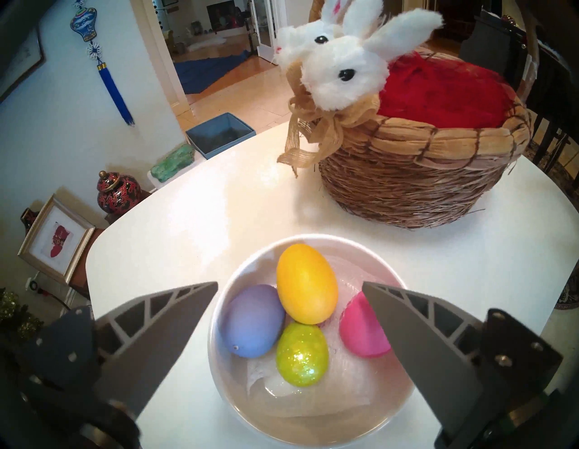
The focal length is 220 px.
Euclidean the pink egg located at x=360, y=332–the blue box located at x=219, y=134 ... 158.7 centimetres
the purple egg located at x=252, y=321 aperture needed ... 3.9 centimetres
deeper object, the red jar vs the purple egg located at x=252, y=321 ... the red jar
